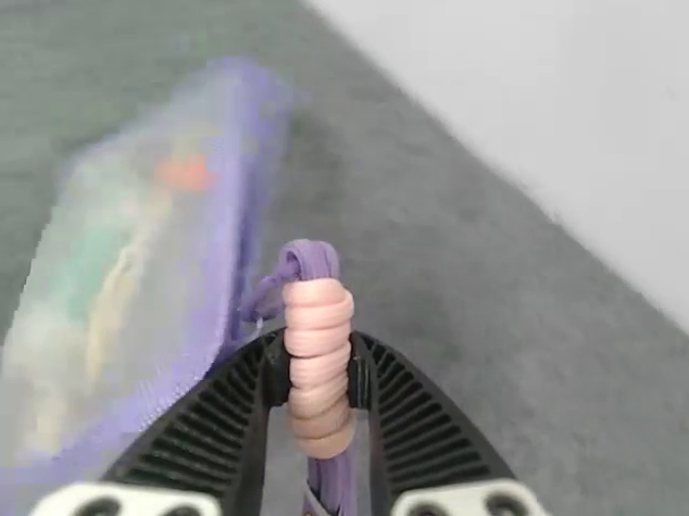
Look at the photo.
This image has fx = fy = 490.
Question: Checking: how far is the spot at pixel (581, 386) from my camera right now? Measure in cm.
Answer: 38.5 cm.

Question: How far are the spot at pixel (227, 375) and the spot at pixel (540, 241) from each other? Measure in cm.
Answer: 35.2 cm.

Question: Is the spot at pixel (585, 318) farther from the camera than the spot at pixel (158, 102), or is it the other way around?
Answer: The spot at pixel (585, 318).

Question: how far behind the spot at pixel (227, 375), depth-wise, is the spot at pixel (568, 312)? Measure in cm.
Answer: 29.0 cm.

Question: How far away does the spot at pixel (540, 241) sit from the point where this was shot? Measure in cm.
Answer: 40.2 cm.

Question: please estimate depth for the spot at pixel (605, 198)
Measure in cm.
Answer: 37.7 cm.

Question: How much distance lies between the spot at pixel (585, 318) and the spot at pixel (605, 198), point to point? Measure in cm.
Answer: 10.0 cm.

